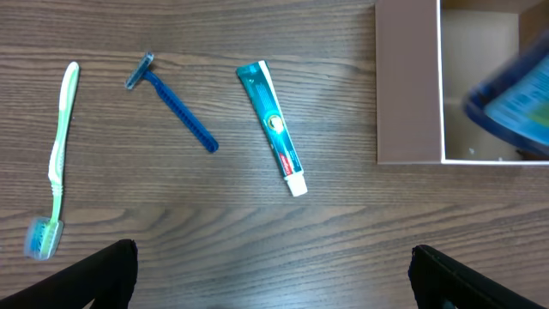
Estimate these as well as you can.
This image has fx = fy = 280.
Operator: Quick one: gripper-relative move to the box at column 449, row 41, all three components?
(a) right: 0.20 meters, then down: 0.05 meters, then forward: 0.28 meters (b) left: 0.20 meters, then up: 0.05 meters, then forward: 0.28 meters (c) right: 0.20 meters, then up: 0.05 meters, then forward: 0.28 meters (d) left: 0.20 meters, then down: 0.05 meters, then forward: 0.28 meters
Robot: c
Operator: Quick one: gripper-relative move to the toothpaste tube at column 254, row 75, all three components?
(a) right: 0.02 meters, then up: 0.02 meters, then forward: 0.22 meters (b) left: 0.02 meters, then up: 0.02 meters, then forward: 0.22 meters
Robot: b
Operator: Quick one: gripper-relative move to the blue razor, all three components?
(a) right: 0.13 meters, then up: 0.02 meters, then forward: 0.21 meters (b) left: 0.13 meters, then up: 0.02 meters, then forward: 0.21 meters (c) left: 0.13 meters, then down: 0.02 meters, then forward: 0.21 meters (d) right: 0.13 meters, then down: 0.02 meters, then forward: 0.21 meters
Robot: b
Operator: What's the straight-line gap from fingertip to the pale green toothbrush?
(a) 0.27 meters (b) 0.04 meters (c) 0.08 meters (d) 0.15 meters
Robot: a
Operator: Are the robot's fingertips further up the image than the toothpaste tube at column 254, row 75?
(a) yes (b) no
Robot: b
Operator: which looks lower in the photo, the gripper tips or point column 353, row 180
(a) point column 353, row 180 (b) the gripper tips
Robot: b
